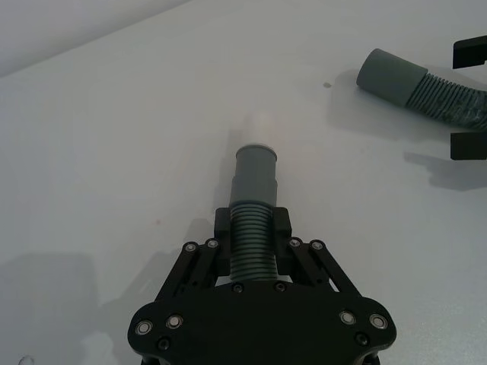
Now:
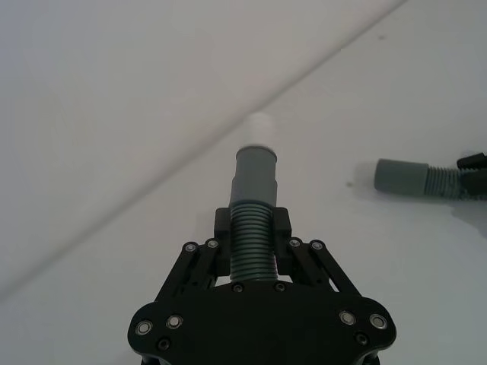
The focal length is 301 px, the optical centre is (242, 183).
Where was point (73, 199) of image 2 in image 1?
out of view
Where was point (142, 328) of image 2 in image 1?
on the gripper
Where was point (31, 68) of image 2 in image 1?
out of view
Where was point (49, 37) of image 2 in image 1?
out of view
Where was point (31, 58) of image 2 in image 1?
out of view
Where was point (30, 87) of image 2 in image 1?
out of view
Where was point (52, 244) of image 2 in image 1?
out of view
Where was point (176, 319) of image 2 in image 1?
on the gripper
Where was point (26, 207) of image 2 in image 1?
out of view
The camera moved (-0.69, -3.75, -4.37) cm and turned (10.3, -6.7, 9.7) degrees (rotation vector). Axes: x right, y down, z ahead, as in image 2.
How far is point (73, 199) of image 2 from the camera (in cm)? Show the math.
Same point in image 1: out of view, so can't triangulate
Depth ≈ 29.8 cm
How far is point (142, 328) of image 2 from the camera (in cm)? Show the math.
Same point in image 1: it moves with the camera, so can't triangulate
Depth ≈ 8.8 cm
